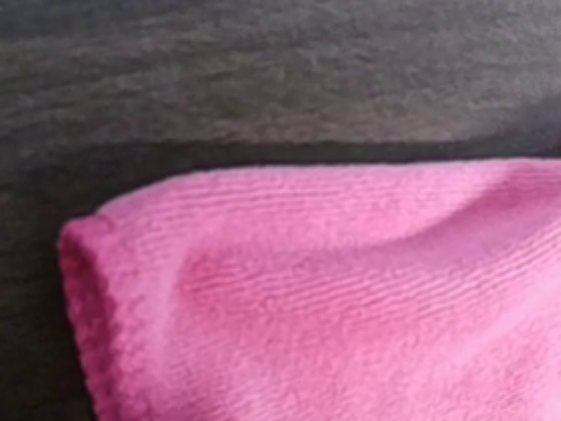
Tell me how far it is between the surface at [88, 66] and the surface at [466, 273]. Report lengths in mm. -> Somewhere around 79 millimetres.
Less than 53 millimetres between the lens and the surface at [88, 66]? Answer yes or no. -> No.
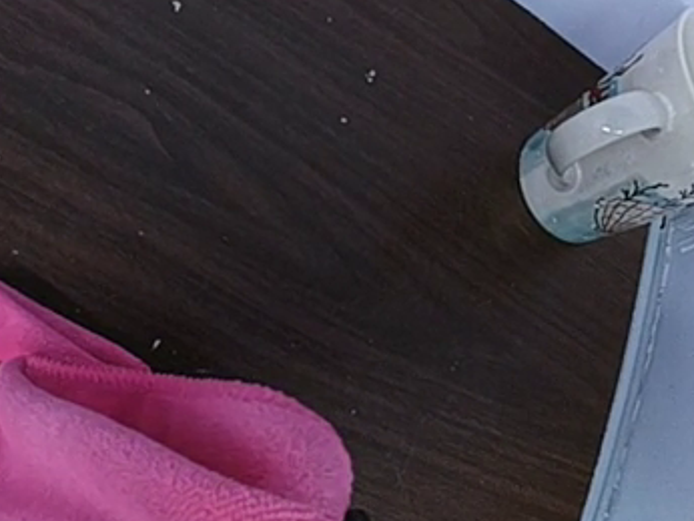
Tell me how far it is between the surface at [420, 327] and the surface at [424, 323]. Report lengths in mm. -> Somewhere around 3 millimetres.
Less than 270 millimetres between the lens and the surface at [556, 323]? Answer yes or no. -> No.
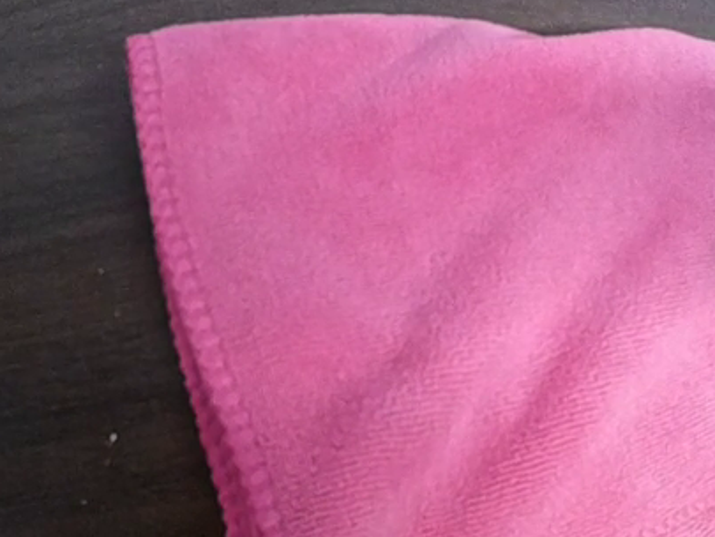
Tell me how far it is between the surface at [32, 168] and the surface at [251, 371]. Report lengths in mm. -> Somewhere around 69 millimetres.
Less than 50 millimetres between the lens and the surface at [251, 371]? Answer yes or no. -> No.
